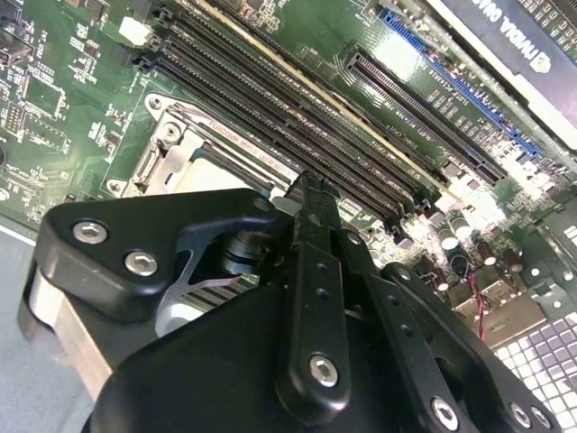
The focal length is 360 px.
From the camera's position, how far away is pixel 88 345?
0.210 feet

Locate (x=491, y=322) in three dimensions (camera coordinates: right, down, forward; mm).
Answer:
(115, 60, 198)

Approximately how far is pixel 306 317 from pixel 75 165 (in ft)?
0.55

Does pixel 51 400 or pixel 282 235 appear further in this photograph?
pixel 51 400

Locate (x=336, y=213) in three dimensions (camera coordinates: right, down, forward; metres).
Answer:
(0.019, -0.001, 0.139)

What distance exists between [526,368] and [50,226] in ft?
0.68

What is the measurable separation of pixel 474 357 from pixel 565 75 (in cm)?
7.0

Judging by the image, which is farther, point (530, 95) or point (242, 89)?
point (242, 89)

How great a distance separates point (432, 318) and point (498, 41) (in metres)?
0.07

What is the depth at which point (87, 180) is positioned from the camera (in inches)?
7.48

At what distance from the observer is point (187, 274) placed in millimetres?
94

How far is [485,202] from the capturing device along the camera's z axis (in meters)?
0.18

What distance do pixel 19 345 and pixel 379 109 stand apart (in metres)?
0.21

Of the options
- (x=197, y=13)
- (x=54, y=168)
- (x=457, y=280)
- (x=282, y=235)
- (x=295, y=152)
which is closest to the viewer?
(x=282, y=235)

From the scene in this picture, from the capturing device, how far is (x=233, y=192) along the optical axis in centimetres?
10.9

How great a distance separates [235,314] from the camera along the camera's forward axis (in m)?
0.07

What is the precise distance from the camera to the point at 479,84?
0.269 ft

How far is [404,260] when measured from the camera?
0.20m

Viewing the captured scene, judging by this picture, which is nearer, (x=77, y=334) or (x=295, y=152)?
(x=77, y=334)

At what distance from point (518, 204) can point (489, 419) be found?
0.14m

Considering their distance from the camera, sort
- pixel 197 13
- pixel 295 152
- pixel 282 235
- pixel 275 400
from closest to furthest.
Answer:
pixel 275 400
pixel 282 235
pixel 197 13
pixel 295 152

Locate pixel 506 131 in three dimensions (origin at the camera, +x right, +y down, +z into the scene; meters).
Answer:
(0.098, -0.037, 0.158)

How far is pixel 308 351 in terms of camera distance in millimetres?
65
